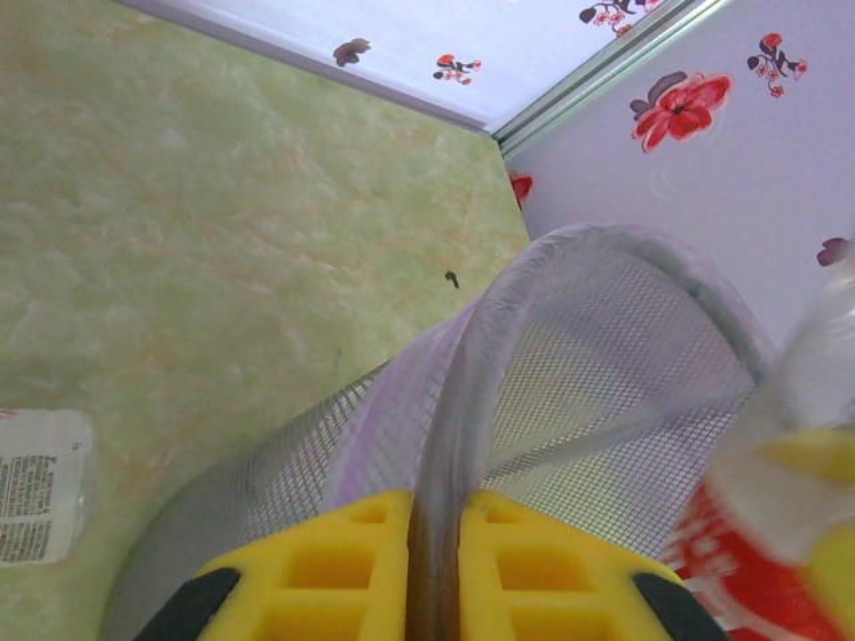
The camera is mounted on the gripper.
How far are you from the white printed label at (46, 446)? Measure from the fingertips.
21.0 cm.
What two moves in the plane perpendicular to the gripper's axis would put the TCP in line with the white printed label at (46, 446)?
16.7 cm left, then 8.4 cm down.
